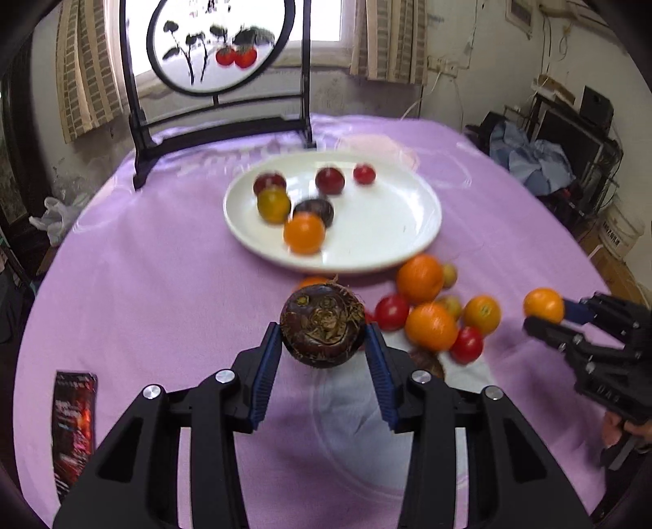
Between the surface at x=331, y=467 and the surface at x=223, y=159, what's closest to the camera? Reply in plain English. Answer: In this photo, of the surface at x=331, y=467 and the surface at x=223, y=159, the one closer to the camera is the surface at x=331, y=467.
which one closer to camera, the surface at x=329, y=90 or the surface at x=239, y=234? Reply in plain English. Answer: Of the surface at x=329, y=90 and the surface at x=239, y=234, the camera is closer to the surface at x=239, y=234.
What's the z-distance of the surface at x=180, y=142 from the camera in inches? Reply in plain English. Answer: The distance from the camera to the surface at x=180, y=142 is 15.6 inches.
